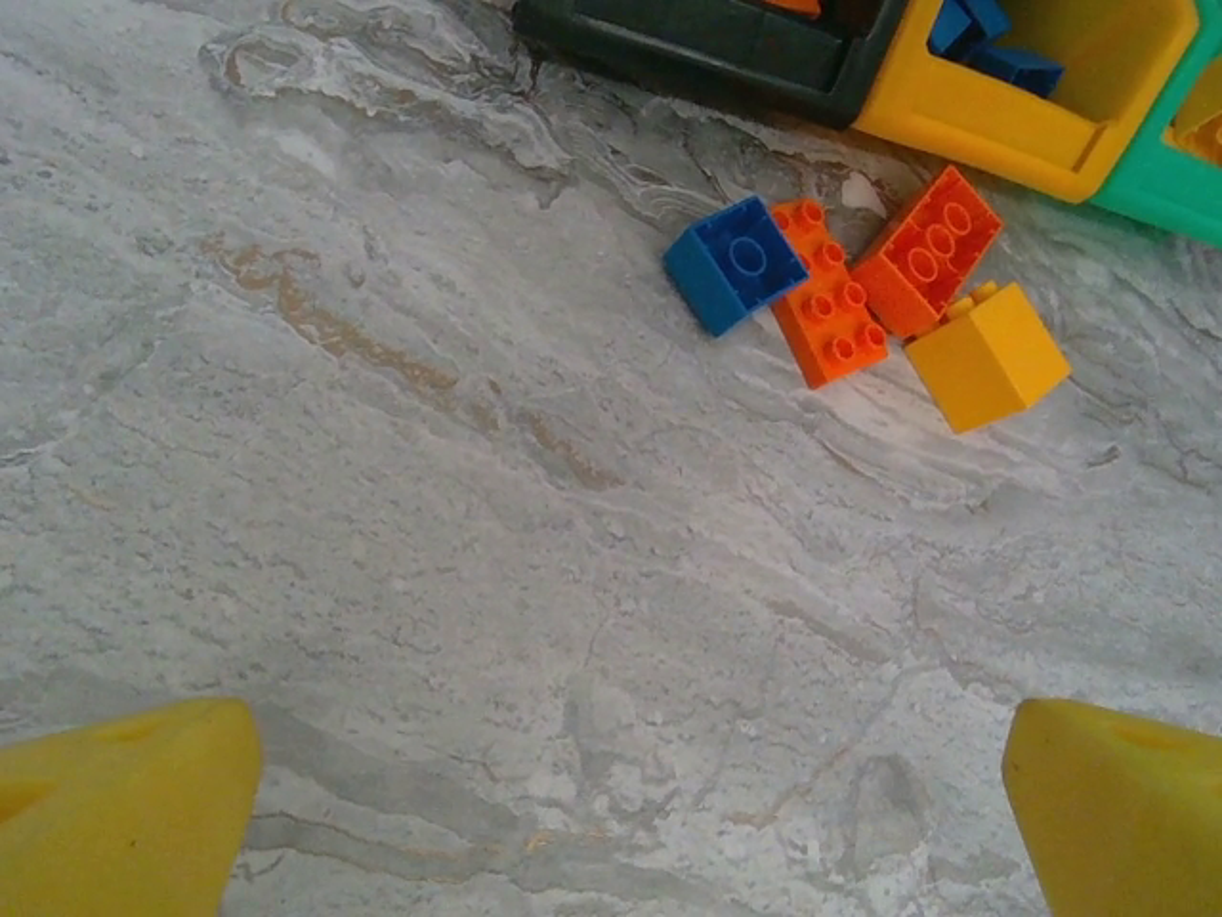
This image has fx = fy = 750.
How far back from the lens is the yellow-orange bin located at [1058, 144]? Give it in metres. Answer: 0.28 metres
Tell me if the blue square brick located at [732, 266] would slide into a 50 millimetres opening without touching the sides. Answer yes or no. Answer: yes
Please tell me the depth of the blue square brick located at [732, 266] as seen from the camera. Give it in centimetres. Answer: 23 centimetres
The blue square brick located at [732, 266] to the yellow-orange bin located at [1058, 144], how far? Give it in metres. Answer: 0.16 metres
